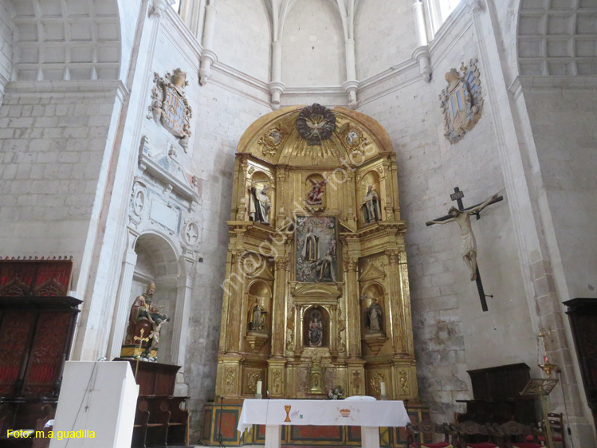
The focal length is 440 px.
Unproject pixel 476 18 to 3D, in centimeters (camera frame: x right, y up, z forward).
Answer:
(420, 485, 1046)

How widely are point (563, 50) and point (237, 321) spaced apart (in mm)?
9251

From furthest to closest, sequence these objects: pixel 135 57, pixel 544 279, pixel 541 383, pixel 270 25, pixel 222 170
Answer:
pixel 270 25 → pixel 222 170 → pixel 135 57 → pixel 544 279 → pixel 541 383

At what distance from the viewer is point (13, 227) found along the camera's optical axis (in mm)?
7784

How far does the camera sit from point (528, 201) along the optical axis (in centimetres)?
804

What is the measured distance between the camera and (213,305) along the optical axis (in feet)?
37.1

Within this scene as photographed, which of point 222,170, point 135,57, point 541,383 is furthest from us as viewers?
point 222,170

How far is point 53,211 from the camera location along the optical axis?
787 cm

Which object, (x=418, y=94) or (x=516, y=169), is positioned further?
(x=418, y=94)

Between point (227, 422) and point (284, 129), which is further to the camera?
point (284, 129)

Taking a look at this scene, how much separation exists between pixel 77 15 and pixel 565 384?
429 inches

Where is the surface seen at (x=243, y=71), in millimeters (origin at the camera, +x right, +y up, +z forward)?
(-1818, 5044, 14624)

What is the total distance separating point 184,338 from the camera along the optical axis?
10443 millimetres

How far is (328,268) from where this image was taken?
12.1 meters

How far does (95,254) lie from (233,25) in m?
10.4

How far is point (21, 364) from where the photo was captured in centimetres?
649

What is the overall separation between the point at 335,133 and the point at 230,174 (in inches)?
135

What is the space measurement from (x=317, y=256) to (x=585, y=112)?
6892mm

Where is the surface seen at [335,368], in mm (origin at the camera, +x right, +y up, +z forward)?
(938, -3622, 11079)

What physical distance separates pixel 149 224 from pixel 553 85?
29.0 feet

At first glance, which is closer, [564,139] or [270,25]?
[564,139]

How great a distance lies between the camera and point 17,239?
770 centimetres

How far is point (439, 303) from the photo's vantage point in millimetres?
10855
